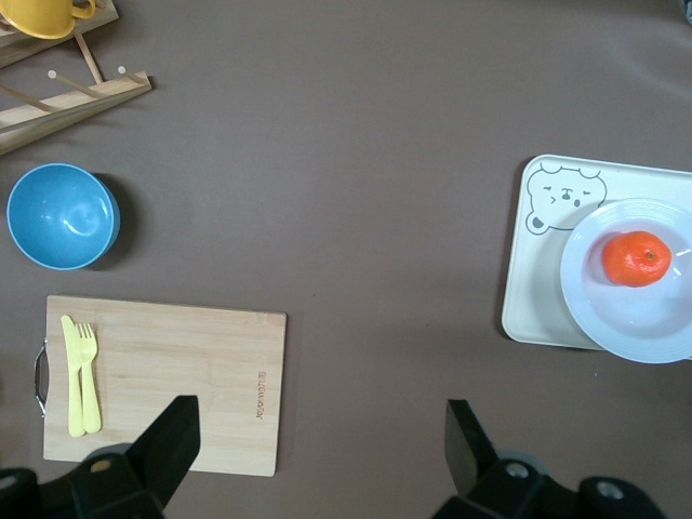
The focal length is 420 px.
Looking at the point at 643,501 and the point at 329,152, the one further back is the point at 329,152.
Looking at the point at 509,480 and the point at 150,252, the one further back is the point at 150,252.
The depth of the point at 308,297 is 59.6 cm.
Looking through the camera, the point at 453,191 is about 59.0 cm away.
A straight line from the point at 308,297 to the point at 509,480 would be 50.4 cm long.
